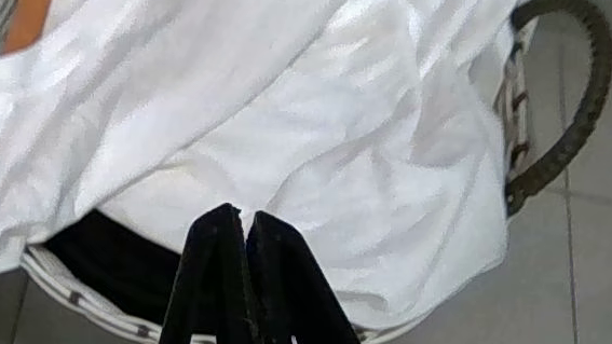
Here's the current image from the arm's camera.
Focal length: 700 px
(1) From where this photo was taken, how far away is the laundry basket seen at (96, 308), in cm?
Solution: 37.7 centimeters
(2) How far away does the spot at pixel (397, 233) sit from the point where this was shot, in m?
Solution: 0.395 meters
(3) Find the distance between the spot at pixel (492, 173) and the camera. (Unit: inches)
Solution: 15.9 inches
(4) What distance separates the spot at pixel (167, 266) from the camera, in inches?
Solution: 16.7 inches
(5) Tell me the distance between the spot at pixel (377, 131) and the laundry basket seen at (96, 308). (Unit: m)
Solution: 0.197 meters
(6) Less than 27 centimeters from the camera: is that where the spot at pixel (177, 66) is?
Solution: nope
